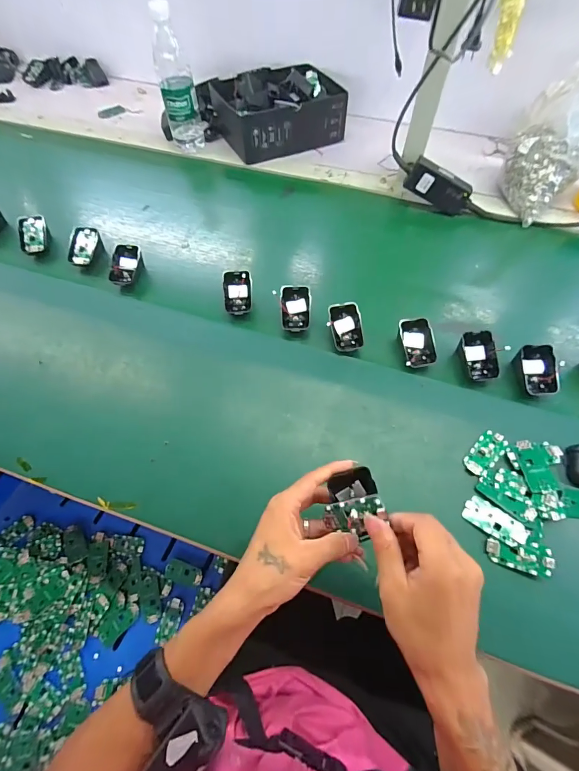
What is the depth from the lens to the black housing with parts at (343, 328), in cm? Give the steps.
Edge pixels: (346, 302), (346, 353)
True size across the view ≈ 7.4 cm
Size in pixels = 353 − 302 = 51 px
Focal length ≈ 370 px
Distance = focal length × true size ÷ size in pixels = 370 × 7.4 ÷ 51 = 53.7 cm
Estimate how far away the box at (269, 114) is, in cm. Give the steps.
Edge pixels: (215, 124), (348, 95)
True size across the view ≈ 29.4 cm
Size in pixels = √((348 − 215)² + (124 − 95)²) = 136 px
Distance = focal length × true size ÷ size in pixels = 370 × 29.4 ÷ 136 = 80.0 cm
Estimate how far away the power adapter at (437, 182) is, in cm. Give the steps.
Edge pixels: (410, 170), (467, 206)
True size across the view ≈ 12.3 cm
Size in pixels = √((467 − 410)² + (206 − 170)²) = 67 px
Distance = focal length × true size ÷ size in pixels = 370 × 12.3 ÷ 67 = 67.9 cm
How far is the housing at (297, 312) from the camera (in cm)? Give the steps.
Edge pixels: (295, 286), (295, 333)
True size across the view ≈ 7.1 cm
Size in pixels = 333 − 286 = 47 px
Distance = focal length × true size ÷ size in pixels = 370 × 7.1 ÷ 47 = 55.9 cm
